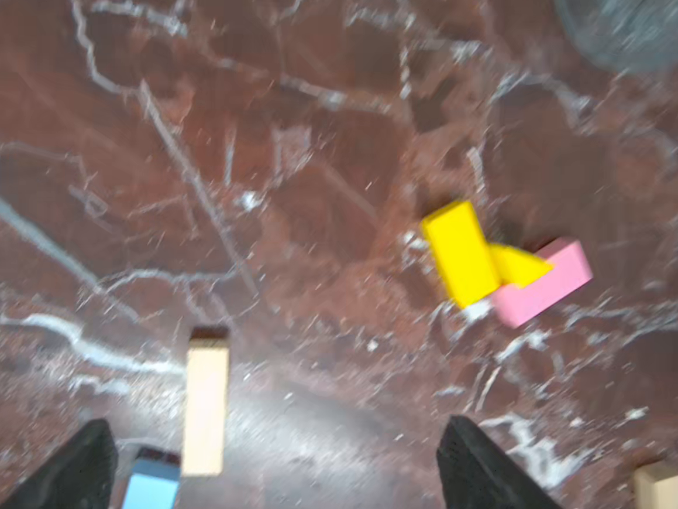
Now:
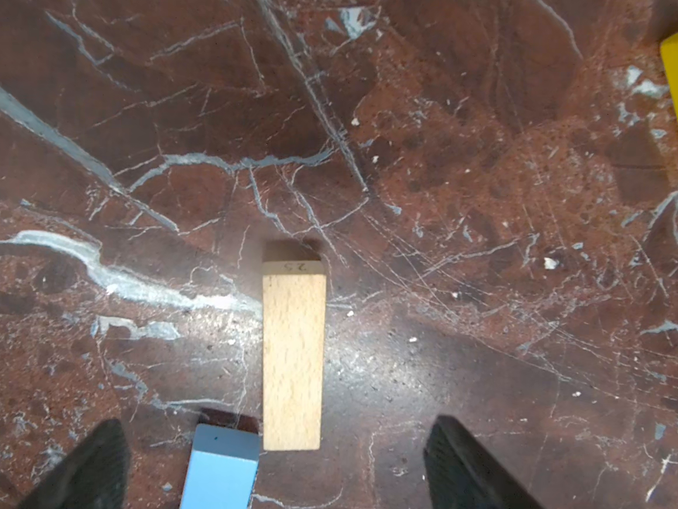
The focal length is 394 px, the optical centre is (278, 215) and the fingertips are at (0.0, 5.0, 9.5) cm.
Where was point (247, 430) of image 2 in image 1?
[172, 462]
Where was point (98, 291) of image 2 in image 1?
[77, 358]
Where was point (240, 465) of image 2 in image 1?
[164, 486]
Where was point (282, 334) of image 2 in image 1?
[199, 389]
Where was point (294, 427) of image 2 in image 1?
[204, 457]
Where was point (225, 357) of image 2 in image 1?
[160, 406]
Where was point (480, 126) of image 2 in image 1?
[324, 261]
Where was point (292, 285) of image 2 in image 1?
[207, 355]
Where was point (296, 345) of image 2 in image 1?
[208, 397]
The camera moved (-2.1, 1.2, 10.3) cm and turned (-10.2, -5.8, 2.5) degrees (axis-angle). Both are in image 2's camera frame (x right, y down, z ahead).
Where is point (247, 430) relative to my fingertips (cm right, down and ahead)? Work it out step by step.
In image 1: (172, 462)
Lens distortion: small, but non-square pixels can throw off triangulation
Depth ≈ 18.3 cm
Right of the camera ≈ -1.5 cm
Down from the camera ≈ 9.3 cm
From the fingertips = (right, down, depth) - fingertips = (-1.5, 9.3, 18.3) - (0.0, 5.0, 9.5) = (-1.5, 4.3, 8.8) cm
Would the fingertips close on that exact spot? no
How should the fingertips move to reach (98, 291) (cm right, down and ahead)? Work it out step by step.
In image 1: (77, 358)
Lens distortion: small
Without the rotation = (77, 358) rotated by (10.2, 5.8, -2.5) degrees = (137, 285)
Shift in x = 137 - 98 = 39 px
Pixels from centre = 137 - 278 = -141 px
Depth = (focal length × move right - pixels from centre × move ahead) / shift = (394 × (-2.1) - (-141) × 10.3) / 39 = (-827.4 - (-1452.3)) / 39 = 624.9 / 39 = 16.0 cm
Right of the camera ≈ -7.3 cm
Down from the camera ≈ 2.9 cm
From the fingertips = (right, down, depth) - fingertips = (-7.3, 2.9, 16.0) - (0.0, 5.0, 9.5) = (-7.3, -2.1, 6.5) cm
Would the fingertips close on that exact spot? no
